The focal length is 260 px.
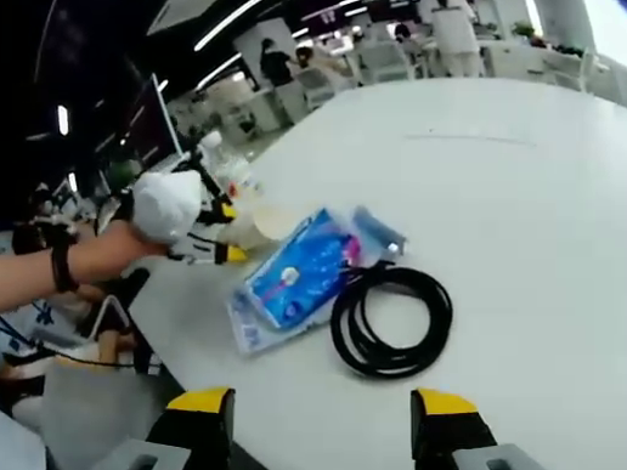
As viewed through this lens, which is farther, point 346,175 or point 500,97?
point 500,97

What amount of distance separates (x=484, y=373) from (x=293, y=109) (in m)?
3.654

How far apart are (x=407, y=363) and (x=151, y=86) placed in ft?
2.406

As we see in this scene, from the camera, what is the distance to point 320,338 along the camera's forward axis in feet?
0.783

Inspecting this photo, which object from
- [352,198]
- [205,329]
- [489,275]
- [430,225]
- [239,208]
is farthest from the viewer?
[239,208]

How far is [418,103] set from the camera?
0.621 m

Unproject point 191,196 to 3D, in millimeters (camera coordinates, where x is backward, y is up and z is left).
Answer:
(-241, 43, 124)

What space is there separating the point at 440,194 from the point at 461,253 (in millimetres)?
108

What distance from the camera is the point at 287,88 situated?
3.051m

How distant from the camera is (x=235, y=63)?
386.9 centimetres

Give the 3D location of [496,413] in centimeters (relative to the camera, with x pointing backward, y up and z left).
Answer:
(-11.9, -12.7, -13.8)

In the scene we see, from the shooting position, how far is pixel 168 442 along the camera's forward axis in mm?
51

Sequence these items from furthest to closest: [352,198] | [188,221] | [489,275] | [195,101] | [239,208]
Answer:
[195,101] → [239,208] → [352,198] → [188,221] → [489,275]

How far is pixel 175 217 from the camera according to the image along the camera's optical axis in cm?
23.0

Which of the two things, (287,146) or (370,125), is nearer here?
(370,125)

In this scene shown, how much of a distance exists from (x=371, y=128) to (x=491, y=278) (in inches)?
19.21

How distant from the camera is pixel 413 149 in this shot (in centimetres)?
43.2

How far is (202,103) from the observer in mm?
4164

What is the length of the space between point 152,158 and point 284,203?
0.496m

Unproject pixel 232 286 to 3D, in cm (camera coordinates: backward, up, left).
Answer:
(-35.6, -7.2, 11.8)

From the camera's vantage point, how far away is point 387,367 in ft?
0.594

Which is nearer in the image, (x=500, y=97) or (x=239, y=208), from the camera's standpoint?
(x=239, y=208)

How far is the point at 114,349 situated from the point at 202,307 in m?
0.564
